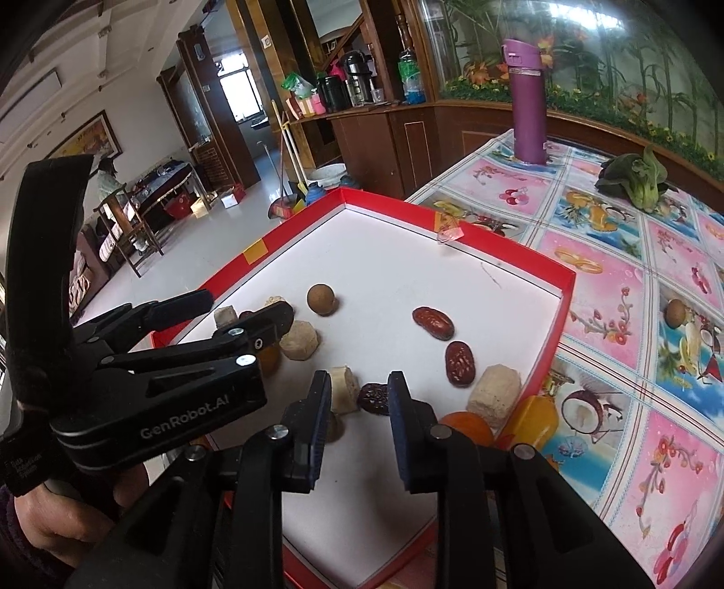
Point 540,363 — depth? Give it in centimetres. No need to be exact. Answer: 15 cm.
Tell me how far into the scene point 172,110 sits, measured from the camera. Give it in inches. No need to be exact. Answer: 115 in.
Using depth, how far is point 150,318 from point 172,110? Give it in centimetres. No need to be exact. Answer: 514 cm.
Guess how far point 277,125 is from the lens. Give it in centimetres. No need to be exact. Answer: 171 cm.
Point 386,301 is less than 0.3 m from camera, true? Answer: Yes.
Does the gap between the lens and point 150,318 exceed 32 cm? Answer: No.
